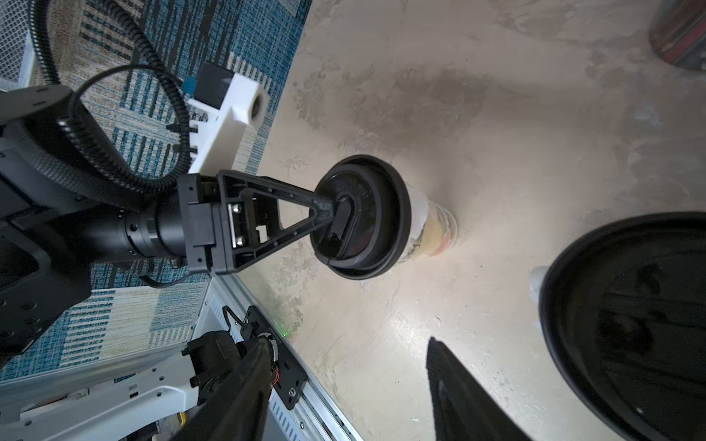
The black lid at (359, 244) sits 10cm from the gripper's fingertips.
